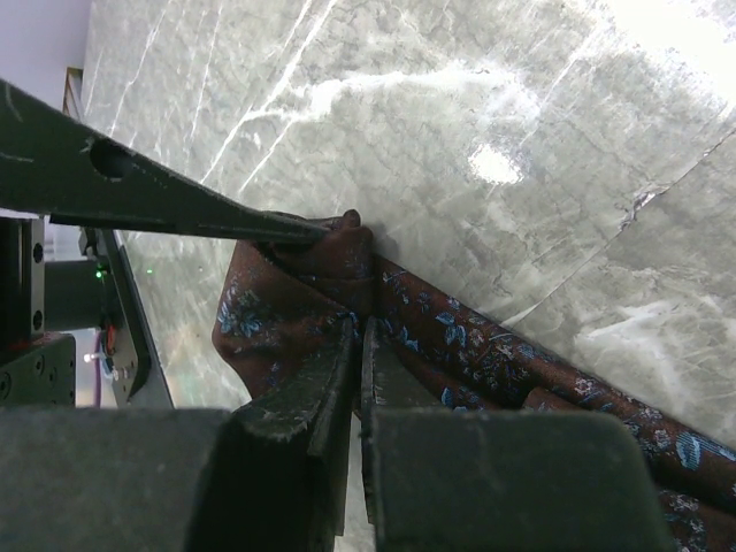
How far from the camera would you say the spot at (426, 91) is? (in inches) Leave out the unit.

5.5

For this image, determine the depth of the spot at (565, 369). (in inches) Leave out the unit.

4.3

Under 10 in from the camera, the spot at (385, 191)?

Yes

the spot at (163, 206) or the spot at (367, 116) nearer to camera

spot at (163, 206)

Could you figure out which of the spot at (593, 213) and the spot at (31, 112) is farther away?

spot at (593, 213)

